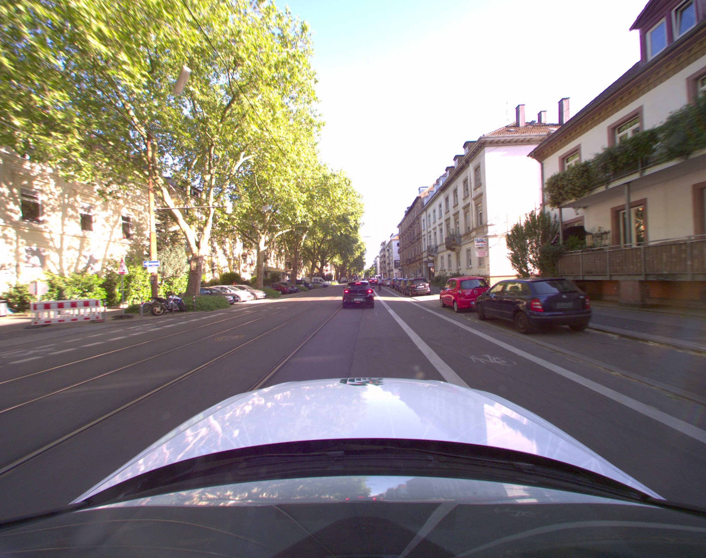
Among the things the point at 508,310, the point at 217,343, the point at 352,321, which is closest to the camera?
the point at 217,343

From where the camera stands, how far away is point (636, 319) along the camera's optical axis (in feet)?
23.8

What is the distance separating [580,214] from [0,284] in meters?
32.1

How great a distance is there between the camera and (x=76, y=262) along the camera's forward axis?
20070 mm

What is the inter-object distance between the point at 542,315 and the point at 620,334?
162 cm

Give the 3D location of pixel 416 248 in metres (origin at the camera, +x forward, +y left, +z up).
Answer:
(51.82, -11.47, 5.62)

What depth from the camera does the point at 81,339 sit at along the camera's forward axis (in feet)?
26.8

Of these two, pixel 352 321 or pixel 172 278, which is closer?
pixel 352 321

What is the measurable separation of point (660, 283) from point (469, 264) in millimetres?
17167

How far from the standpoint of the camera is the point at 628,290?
8953mm

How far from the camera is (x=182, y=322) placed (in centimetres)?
1097

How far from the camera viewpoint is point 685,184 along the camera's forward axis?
8428mm

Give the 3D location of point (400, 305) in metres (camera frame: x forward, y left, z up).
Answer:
(14.99, -2.42, -1.58)

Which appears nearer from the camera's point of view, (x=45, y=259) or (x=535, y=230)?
(x=535, y=230)

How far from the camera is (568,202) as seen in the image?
11.3 m

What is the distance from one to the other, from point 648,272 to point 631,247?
2.81m

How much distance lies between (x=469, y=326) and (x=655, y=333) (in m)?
3.98

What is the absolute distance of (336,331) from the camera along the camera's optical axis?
7.61m

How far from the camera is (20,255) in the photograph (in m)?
16.7

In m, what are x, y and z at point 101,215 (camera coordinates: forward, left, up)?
(22.24, 21.56, 5.12)

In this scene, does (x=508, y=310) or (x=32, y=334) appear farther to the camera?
(x=32, y=334)

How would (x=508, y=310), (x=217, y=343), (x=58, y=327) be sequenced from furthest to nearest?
(x=58, y=327) > (x=508, y=310) > (x=217, y=343)

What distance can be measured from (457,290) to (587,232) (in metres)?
6.66
